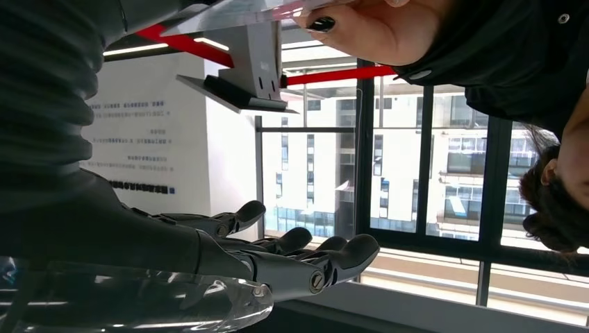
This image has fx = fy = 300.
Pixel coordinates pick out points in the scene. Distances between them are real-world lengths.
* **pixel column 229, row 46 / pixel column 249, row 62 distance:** 116 mm
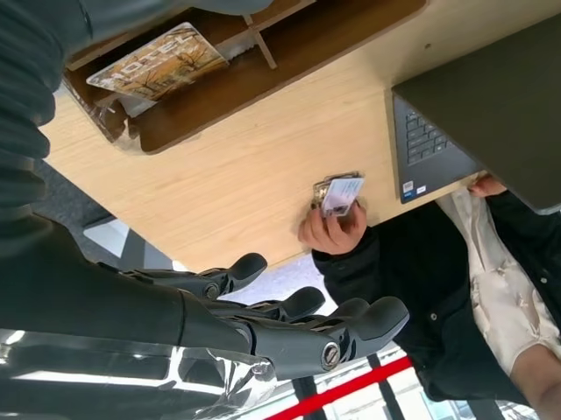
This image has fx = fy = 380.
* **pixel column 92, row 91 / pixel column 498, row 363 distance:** 839 mm
